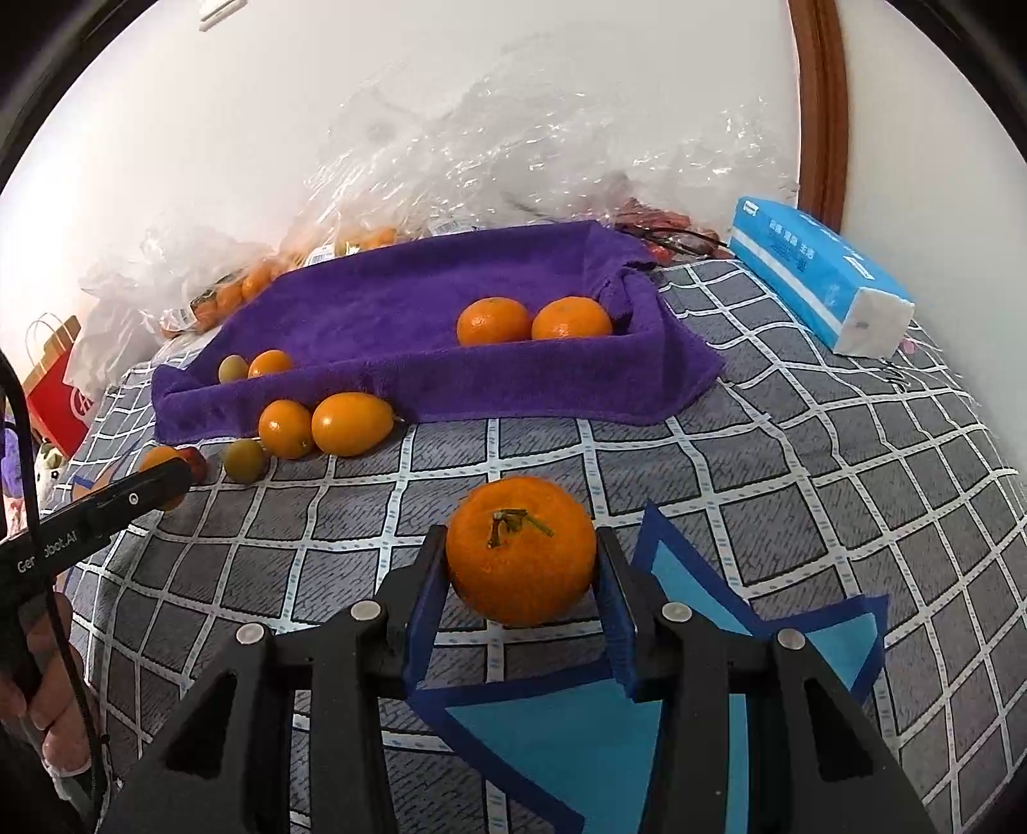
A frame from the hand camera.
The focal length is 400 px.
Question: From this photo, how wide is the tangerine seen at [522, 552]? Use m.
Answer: Something like 0.040 m.

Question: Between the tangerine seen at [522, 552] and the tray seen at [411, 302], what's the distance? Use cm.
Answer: It comes to 26.2 cm.

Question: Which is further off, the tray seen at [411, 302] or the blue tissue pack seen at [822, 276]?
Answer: I think the tray.

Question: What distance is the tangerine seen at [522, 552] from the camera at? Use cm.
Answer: Roughly 9.5 cm from the viewpoint.

